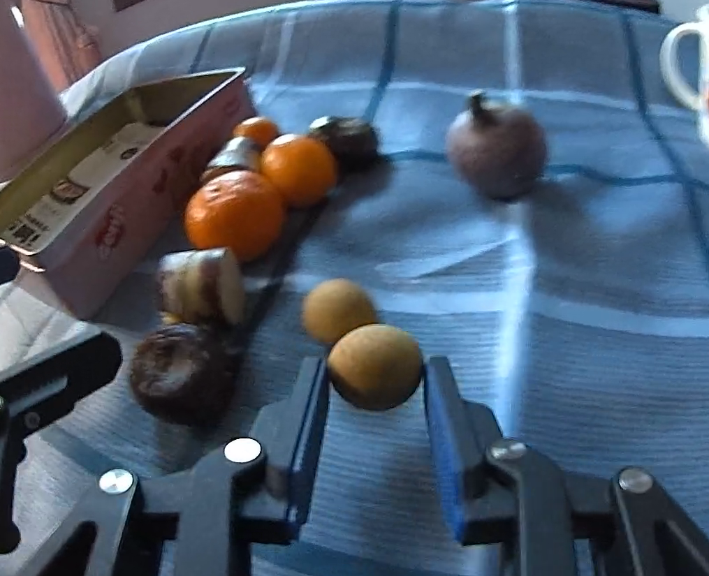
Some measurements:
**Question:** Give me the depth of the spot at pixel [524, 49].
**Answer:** 0.281 m, roughly.

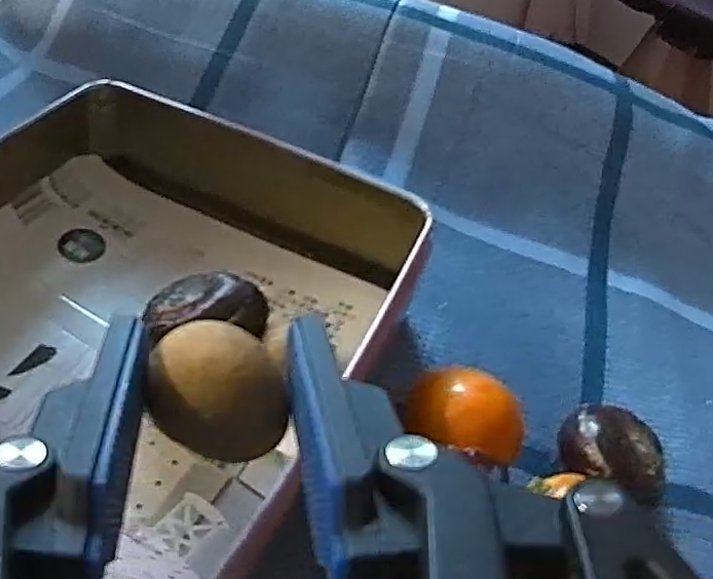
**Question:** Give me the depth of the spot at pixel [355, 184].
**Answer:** 0.218 m, roughly.

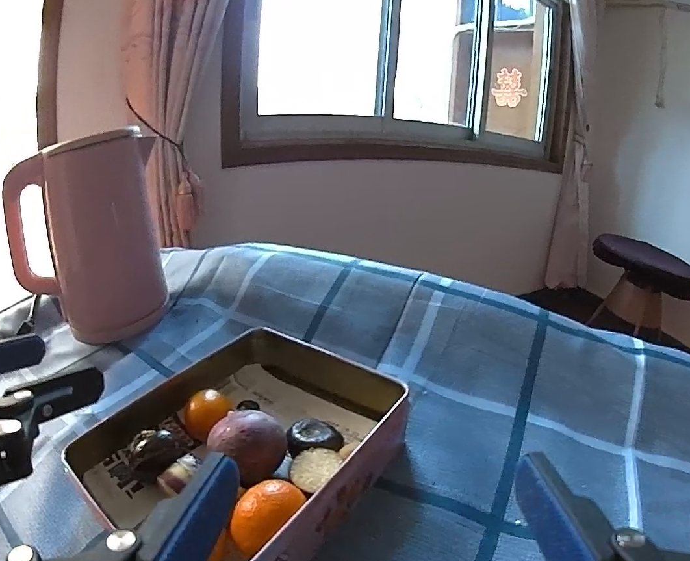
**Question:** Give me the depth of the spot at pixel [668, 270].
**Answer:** 1.416 m, roughly.

